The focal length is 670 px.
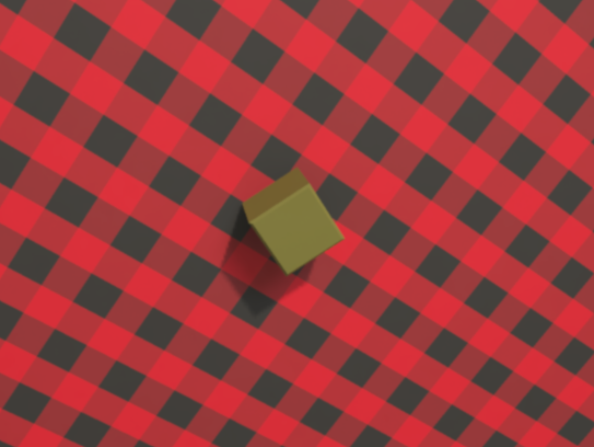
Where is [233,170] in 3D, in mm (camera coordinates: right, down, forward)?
(-21, -18, 221)

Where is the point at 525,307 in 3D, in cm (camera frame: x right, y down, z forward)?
(8.7, 3.2, 25.9)

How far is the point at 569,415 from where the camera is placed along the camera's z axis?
280 millimetres

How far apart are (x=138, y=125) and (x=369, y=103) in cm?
7.6

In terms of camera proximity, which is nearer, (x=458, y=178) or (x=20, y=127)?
(x=20, y=127)

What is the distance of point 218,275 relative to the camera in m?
0.23

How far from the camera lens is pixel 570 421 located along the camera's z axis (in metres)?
0.28

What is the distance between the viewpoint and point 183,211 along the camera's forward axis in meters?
0.22

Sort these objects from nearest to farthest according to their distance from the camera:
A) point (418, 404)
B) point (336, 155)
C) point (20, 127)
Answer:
point (20, 127) → point (336, 155) → point (418, 404)

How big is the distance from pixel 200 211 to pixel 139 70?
1.99 inches

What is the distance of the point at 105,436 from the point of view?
0.24m

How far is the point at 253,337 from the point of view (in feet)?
0.80

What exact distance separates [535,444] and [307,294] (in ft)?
0.40

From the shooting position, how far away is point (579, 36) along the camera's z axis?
22.8 centimetres

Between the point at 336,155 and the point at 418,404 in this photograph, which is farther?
the point at 418,404

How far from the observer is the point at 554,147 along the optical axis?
0.786 ft

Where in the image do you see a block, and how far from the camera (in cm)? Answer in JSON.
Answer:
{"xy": [292, 221], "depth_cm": 20.7}

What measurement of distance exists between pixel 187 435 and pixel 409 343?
0.297 ft
